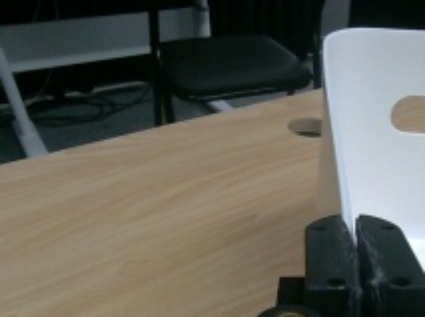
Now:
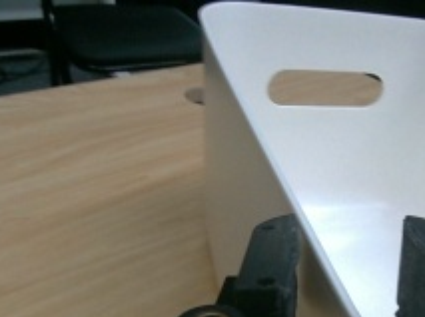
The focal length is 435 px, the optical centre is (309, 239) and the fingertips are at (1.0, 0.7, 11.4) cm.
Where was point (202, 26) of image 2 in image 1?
[322, 53]
